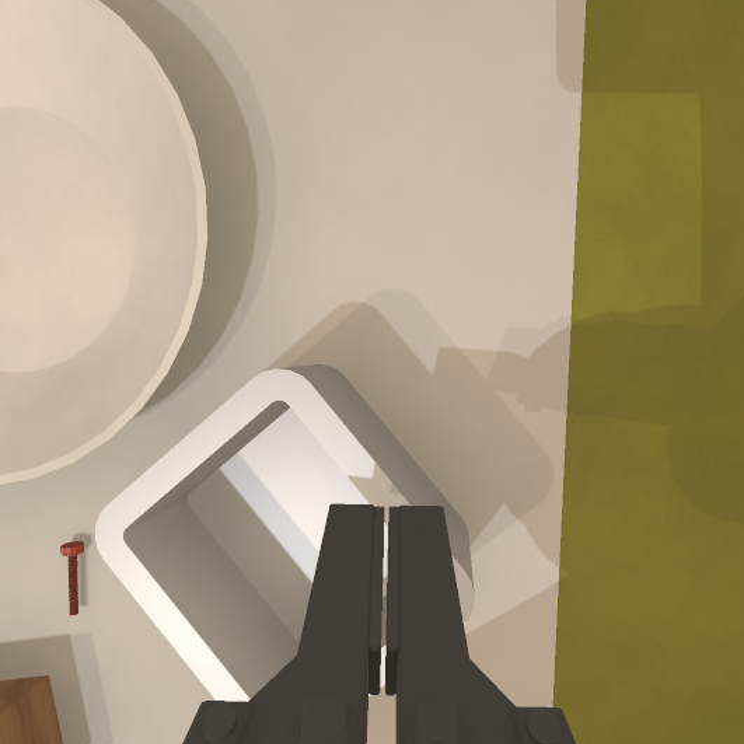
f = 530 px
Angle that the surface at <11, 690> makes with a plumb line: 0 deg
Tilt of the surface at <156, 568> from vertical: 1 deg
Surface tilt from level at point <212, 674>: 0 deg
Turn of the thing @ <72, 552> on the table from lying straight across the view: 89 deg
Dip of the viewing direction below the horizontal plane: 81 deg
